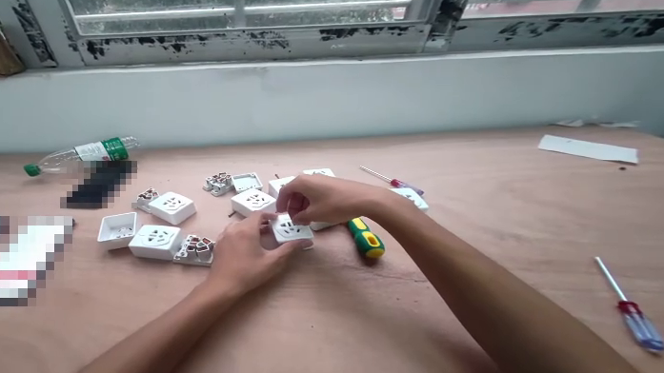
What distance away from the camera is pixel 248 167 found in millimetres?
578

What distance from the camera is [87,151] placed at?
480mm

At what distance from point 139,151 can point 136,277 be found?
436mm

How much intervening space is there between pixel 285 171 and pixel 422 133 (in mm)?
405

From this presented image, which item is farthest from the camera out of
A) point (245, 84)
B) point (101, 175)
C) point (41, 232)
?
point (245, 84)

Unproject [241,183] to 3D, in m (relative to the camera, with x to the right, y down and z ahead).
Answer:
(-0.150, -0.007, 0.484)

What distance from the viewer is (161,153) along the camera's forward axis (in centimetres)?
61.0

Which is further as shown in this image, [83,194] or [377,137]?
[377,137]

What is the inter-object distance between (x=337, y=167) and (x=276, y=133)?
0.656 feet

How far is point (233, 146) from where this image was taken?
673 mm

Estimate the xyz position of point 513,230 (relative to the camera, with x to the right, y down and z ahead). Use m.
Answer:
(0.229, 0.076, 0.503)

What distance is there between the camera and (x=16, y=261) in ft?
0.98

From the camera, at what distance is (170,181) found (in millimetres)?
503

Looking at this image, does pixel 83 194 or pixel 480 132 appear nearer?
pixel 83 194

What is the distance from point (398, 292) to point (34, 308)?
41.7cm

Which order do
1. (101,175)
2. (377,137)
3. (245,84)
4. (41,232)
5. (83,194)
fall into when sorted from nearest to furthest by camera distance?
(41,232), (83,194), (101,175), (245,84), (377,137)

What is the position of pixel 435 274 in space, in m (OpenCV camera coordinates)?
(0.081, 0.098, 0.298)

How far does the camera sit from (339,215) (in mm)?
320

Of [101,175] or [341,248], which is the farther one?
[101,175]

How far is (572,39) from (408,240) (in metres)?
0.87

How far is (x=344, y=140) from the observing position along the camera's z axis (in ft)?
2.44

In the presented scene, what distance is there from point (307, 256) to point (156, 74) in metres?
0.54

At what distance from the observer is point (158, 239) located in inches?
13.75
